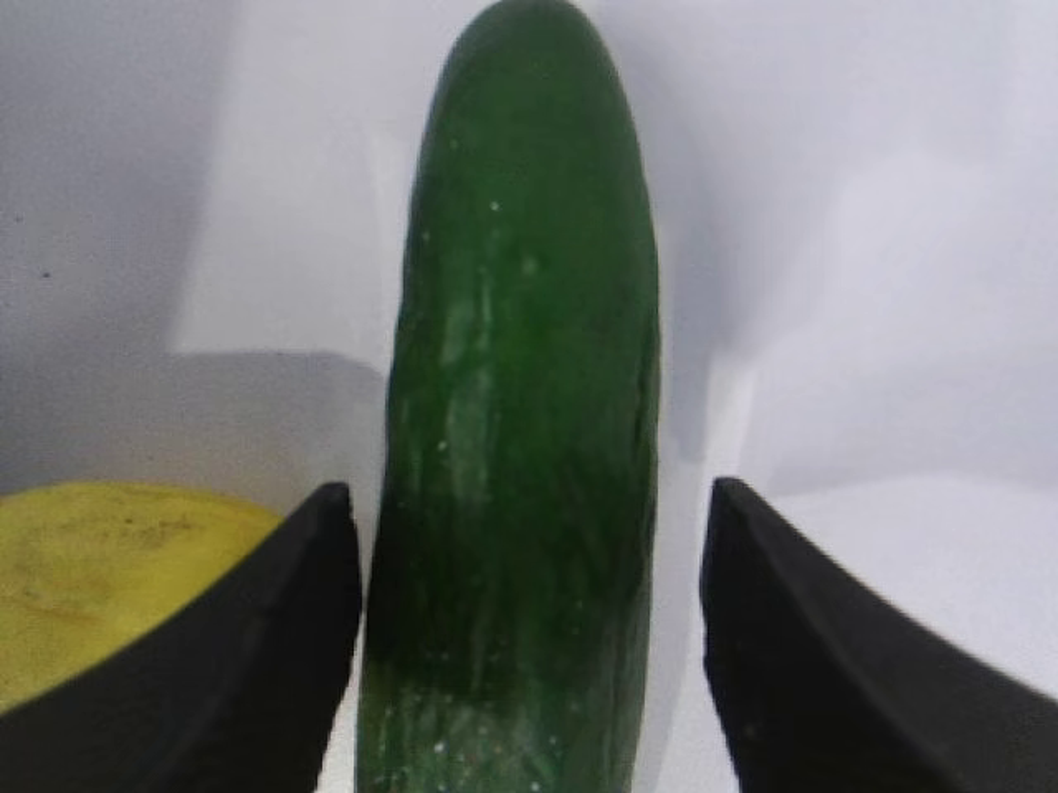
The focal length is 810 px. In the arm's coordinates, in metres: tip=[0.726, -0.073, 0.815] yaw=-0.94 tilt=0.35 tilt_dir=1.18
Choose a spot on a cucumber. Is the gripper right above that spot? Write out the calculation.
Cucumber: at (516, 413)
Where the gripper would land: (524, 536)
Gap right in the picture: about 0.002 m
Gap up in the picture: about 0.022 m
Picture right, in the arm's axes = (cos(yaw), sin(yaw)) = (cos(-0.94), sin(-0.94)) = (0.590, -0.808)
Picture up, in the arm's axes = (-sin(yaw), cos(yaw)) = (0.808, 0.590)
Move = gap right * picture right + gap up * picture up = 0.002 * (0.590, -0.808) + 0.022 * (0.808, 0.590) = (0.019, 0.011) m
Target = tip + move = (0.726, -0.073) + (0.019, 0.011) = (0.745, -0.062) m
Length of the move = sqrt(0.019^2 + 0.011^2) = 0.022 m
Lined up (within 0.02 m)? 0.022 >= 0.02, so no
